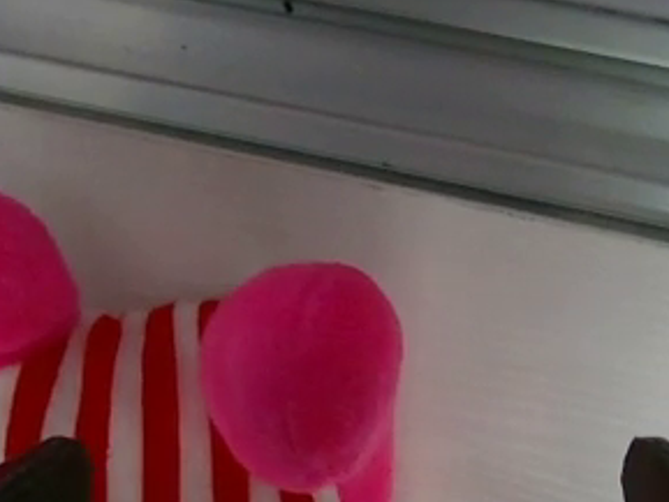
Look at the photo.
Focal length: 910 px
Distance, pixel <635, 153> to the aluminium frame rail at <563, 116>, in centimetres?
1.8cm
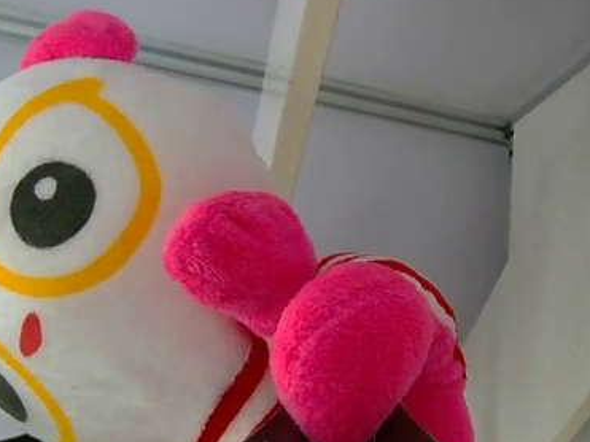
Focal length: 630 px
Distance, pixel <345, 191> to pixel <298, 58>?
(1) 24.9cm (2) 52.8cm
(2)
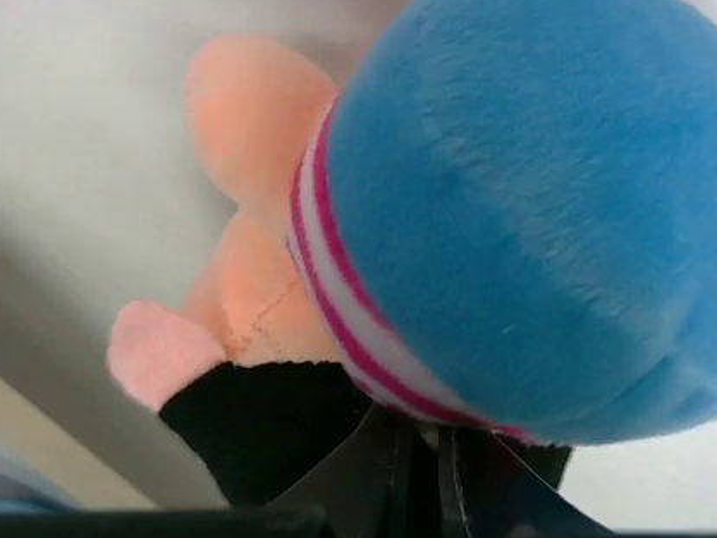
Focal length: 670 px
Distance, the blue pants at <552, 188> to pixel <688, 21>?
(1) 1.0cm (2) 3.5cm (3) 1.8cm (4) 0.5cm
(2)
